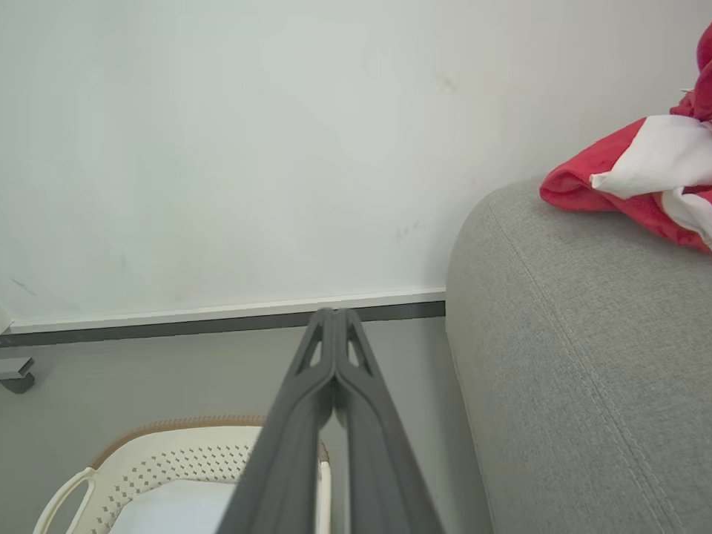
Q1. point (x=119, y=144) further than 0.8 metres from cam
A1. no

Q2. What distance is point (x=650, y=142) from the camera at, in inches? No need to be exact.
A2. Point (x=650, y=142) sits about 11 inches away.

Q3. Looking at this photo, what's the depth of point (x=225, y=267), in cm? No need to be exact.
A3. About 71 centimetres from the camera.

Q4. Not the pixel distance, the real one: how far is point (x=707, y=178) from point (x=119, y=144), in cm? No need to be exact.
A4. Best guess: 72 centimetres.

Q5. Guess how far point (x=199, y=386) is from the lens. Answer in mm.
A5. About 684 millimetres.

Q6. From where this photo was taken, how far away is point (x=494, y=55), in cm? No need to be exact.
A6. Maybe 51 centimetres.

